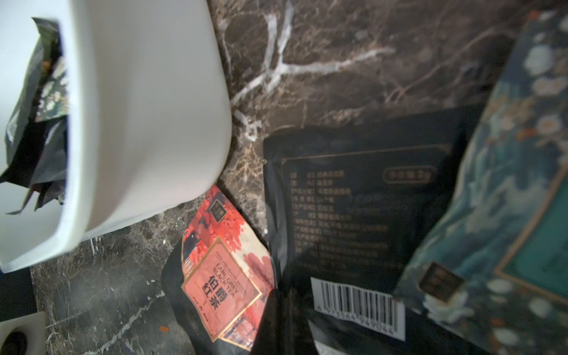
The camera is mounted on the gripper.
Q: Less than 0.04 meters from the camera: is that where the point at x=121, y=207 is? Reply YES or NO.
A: NO
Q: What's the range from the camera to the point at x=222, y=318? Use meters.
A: The point at x=222, y=318 is at a depth of 0.116 meters.
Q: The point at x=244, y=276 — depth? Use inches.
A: The range from the camera to the point at x=244, y=276 is 4.2 inches.
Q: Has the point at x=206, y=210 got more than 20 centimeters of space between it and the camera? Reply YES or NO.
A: NO
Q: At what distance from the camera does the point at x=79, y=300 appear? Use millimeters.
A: Measured from the camera, the point at x=79, y=300 is 277 millimeters away.
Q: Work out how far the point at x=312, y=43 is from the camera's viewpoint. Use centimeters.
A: The z-distance from the camera to the point at x=312, y=43 is 8.3 centimeters.
